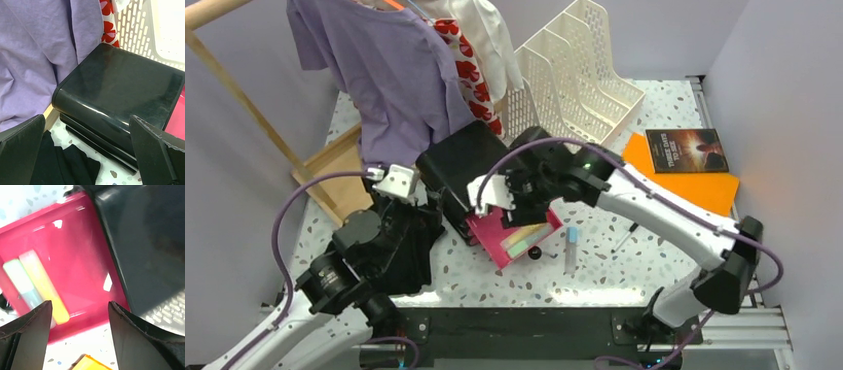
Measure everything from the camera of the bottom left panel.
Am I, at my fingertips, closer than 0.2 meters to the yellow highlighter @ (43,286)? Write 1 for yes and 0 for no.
1
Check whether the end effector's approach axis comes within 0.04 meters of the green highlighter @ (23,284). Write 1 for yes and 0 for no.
0
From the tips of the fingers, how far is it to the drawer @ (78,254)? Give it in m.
The fingertips are 0.09 meters from the drawer @ (78,254).
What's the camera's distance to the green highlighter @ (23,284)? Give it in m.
0.22 meters from the camera.
